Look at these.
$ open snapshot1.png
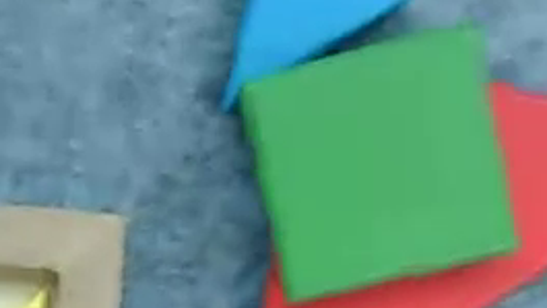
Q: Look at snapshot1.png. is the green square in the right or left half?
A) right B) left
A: A)
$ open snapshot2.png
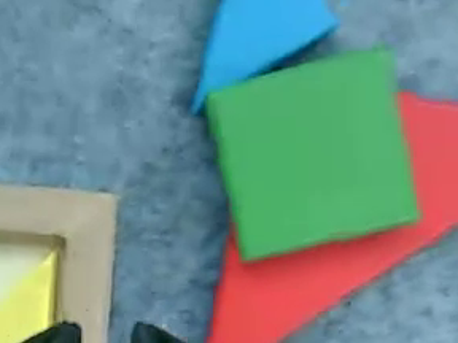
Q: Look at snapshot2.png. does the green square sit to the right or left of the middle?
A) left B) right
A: B)
